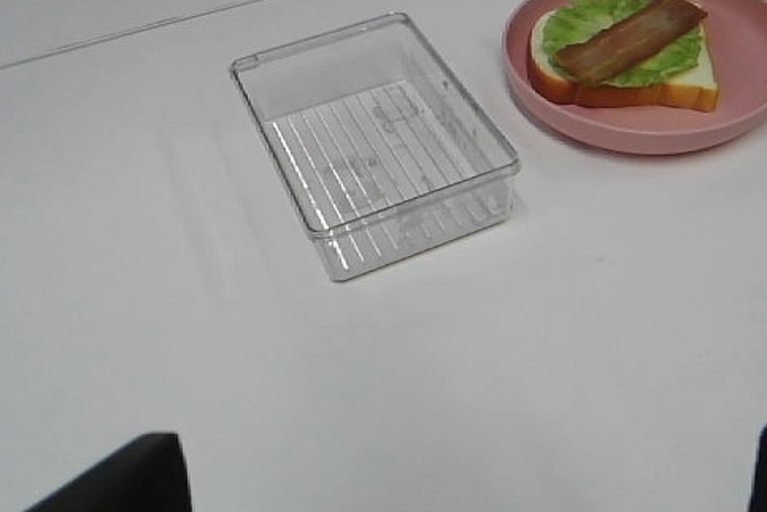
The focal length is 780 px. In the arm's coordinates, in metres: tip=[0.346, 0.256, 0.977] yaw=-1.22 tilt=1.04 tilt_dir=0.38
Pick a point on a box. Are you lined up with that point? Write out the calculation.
Box: pixel (396, 167)
Going straight down, the gripper lands: below the picture
Offset right in the picture ~ -0.056 m
Offset up in the picture ~ 0.343 m
Picture right, in the arm's axes = (cos(yaw), sin(yaw)) = (cos(-1.22), sin(-1.22)) = (0.344, -0.939)
Picture up, in the arm's axes = (-sin(yaw), cos(yaw)) = (0.939, 0.344)
Move = offset right * picture right + offset up * picture up = -0.056 * (0.344, -0.939) + 0.343 * (0.939, 0.344) = (0.303, 0.171) m
Target = tip + move = (0.346, 0.256) + (0.303, 0.171) = (0.649, 0.427) m
Distance to move = sqrt(0.303**2 + 0.171**2) = 0.348 m
Lined up (within 0.02 m)? 0.348 >= 0.02, so no
